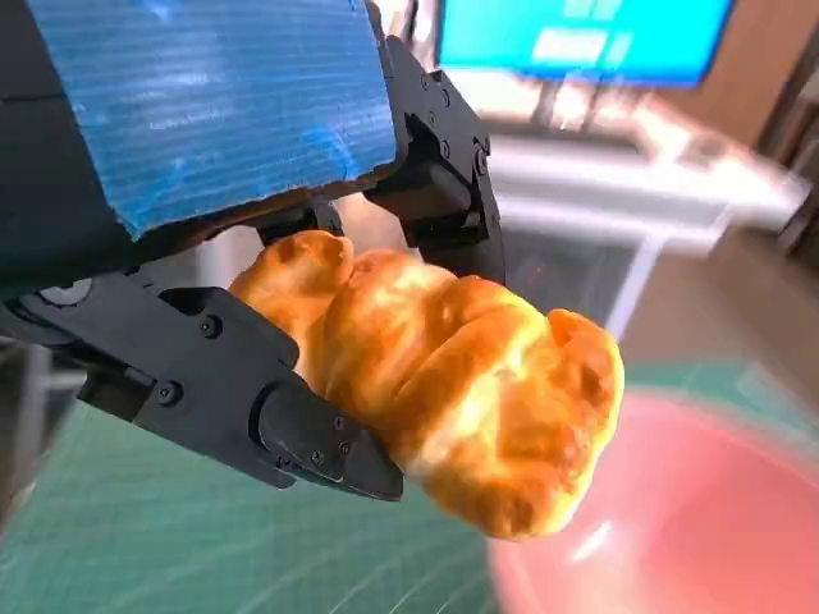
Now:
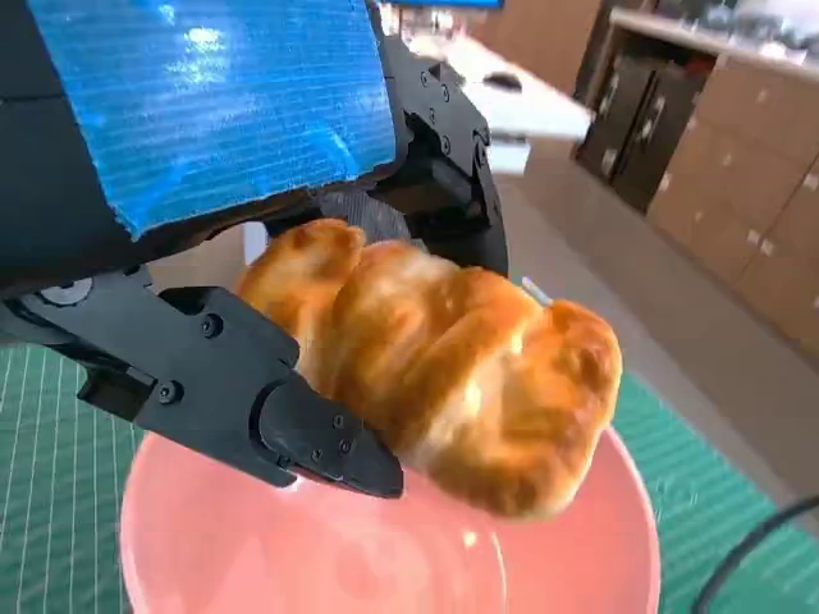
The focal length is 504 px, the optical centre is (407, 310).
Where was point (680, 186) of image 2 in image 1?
out of view
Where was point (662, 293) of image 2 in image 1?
out of view
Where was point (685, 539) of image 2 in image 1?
out of view
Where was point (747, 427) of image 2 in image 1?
out of view
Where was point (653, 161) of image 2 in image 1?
out of view
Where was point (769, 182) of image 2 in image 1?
out of view
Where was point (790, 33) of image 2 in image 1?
out of view
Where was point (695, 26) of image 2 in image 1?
out of view
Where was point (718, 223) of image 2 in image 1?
out of view
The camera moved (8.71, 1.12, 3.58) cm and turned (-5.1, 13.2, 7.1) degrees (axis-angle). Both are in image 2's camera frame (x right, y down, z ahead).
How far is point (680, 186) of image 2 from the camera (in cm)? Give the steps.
Same point in image 1: out of view, so can't triangulate
Depth by eye: about 218.4 cm
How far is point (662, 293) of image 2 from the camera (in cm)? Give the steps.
Same point in image 1: out of view, so can't triangulate
Depth by eye: about 199.5 cm
